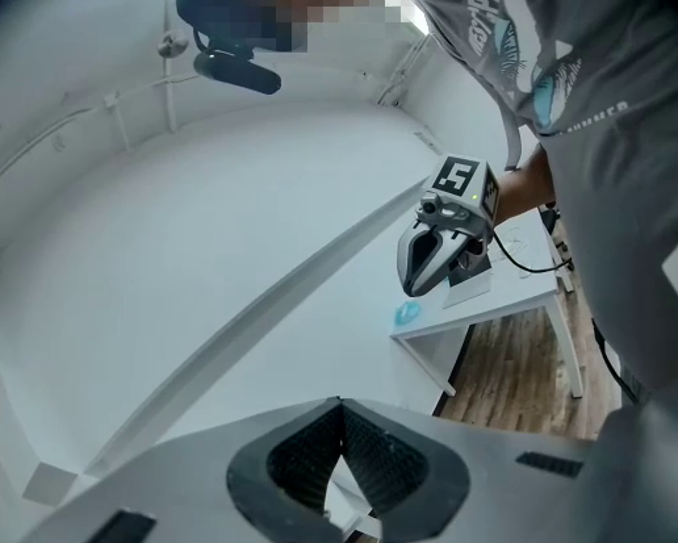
Please compare the spot at (478, 412) and the spot at (327, 132) and say which is nearer to the camera. Answer: the spot at (478, 412)
Can you tell me which is farther away, the spot at (318, 260) or the spot at (205, 420)? Answer: the spot at (318, 260)
what is distance of the spot at (407, 282) to the camera
Round it. Answer: approximately 26 cm
How far back from the lens is the spot at (293, 257)? Round it. Answer: approximately 104 cm
